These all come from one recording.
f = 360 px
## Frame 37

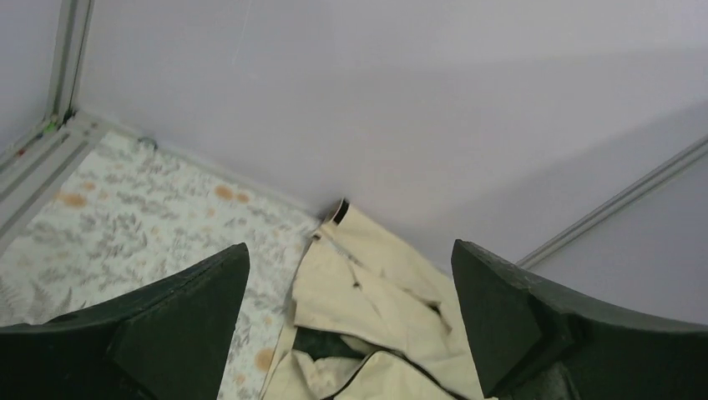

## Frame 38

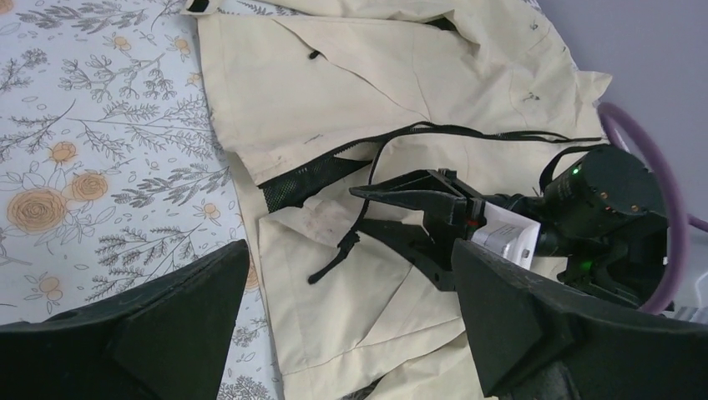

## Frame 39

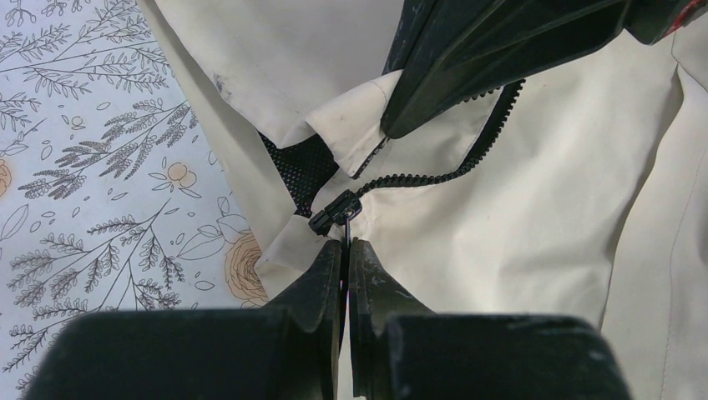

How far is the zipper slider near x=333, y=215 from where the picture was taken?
13.5 centimeters
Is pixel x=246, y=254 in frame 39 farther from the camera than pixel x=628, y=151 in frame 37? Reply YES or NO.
NO
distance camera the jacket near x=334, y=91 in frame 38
44.8 centimeters
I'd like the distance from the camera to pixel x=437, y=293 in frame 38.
40.9 centimeters
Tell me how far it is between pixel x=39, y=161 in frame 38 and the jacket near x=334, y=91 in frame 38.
30.4 centimeters
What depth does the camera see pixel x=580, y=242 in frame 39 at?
18.8 centimeters
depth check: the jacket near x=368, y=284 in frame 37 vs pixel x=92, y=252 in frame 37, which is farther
the jacket near x=368, y=284 in frame 37
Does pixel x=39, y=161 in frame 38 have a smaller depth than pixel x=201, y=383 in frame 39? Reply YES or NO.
NO
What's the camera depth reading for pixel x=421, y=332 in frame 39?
3.2 centimeters
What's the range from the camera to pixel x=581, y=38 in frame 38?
68.8 centimeters
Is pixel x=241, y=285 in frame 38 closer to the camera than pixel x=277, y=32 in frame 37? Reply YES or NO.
YES
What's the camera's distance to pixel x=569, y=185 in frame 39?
19.4 centimeters
